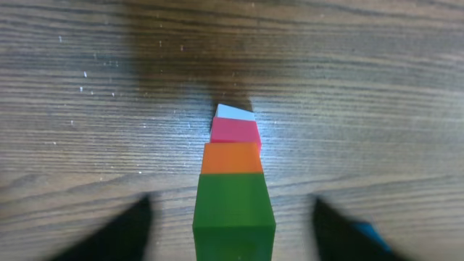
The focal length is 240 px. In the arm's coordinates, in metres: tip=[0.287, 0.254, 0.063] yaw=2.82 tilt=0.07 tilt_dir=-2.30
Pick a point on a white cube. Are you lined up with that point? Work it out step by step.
White cube: at (235, 112)
Spot straight below the gripper: (231, 205)
Offset right in the image ≈ 0.003 m
Offset up in the image ≈ 0.014 m
Image right, in the arm's axes = (cos(yaw), sin(yaw)) = (cos(2.82), sin(2.82)) = (-0.949, 0.316)
Image up, in the arm's axes = (-sin(yaw), cos(yaw)) = (-0.316, -0.949)
Move = offset right × image right + offset up × image up = 0.003 × (-0.949, 0.316) + 0.014 × (-0.316, -0.949) = (-0.007, -0.012) m
Target = tip + move = (0.287, 0.254) + (-0.007, -0.012) = (0.280, 0.242) m
Distance to move = √((-0.007)² + (-0.012)²) = 0.014 m
Lined up (within 0.02 m)? 0.014 < 0.02, so yes
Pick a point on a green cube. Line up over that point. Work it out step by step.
Green cube: at (233, 210)
Spot straight below the gripper: (231, 205)
Offset right in the image ≈ 0.000 m
Offset up in the image ≈ 0.013 m (measured parallel to the ground, though from here the point appears below the landing spot)
Image right, in the arm's axes = (cos(yaw), sin(yaw)) = (cos(2.82), sin(2.82)) = (-0.949, 0.316)
Image up, in the arm's axes = (-sin(yaw), cos(yaw)) = (-0.316, -0.949)
Move = offset right × image right + offset up × image up = 0.000 × (-0.949, 0.316) + 0.013 × (-0.316, -0.949) = (-0.004, -0.012) m
Target = tip + move = (0.287, 0.254) + (-0.004, -0.012) = (0.283, 0.242) m
Distance to move = √((-0.004)² + (-0.012)²) = 0.013 m
Already lined up (within 0.02 m)? 0.013 < 0.02, so yes
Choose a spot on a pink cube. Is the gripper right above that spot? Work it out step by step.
Pink cube: at (235, 130)
Spot straight below the gripper: (231, 205)
Offset right in the image ≈ 0.002 m
Offset up in the image ≈ 0.015 m
Image right, in the arm's axes = (cos(yaw), sin(yaw)) = (cos(2.82), sin(2.82)) = (-0.949, 0.316)
Image up, in the arm's axes = (-sin(yaw), cos(yaw)) = (-0.316, -0.949)
Move = offset right × image right + offset up × image up = 0.002 × (-0.949, 0.316) + 0.015 × (-0.316, -0.949) = (-0.007, -0.014) m
Target = tip + move = (0.287, 0.254) + (-0.007, -0.014) = (0.280, 0.240) m
Distance to move = √((-0.007)² + (-0.014)²) = 0.016 m
Lined up (within 0.02 m)? 0.016 < 0.02, so yes
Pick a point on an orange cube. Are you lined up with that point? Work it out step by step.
Orange cube: at (231, 157)
Spot straight below the gripper: (231, 205)
Offset right in the image ≈ -0.001 m
Offset up in the image ≈ 0.015 m
Image right, in the arm's axes = (cos(yaw), sin(yaw)) = (cos(2.82), sin(2.82)) = (-0.949, 0.316)
Image up, in the arm's axes = (-sin(yaw), cos(yaw)) = (-0.316, -0.949)
Move = offset right × image right + offset up × image up = -0.001 × (-0.949, 0.316) + 0.015 × (-0.316, -0.949) = (-0.004, -0.015) m
Target = tip + move = (0.287, 0.254) + (-0.004, -0.015) = (0.283, 0.239) m
Distance to move = √((-0.004)² + (-0.015)²) = 0.016 m
Lined up (within 0.02 m)? 0.016 < 0.02, so yes
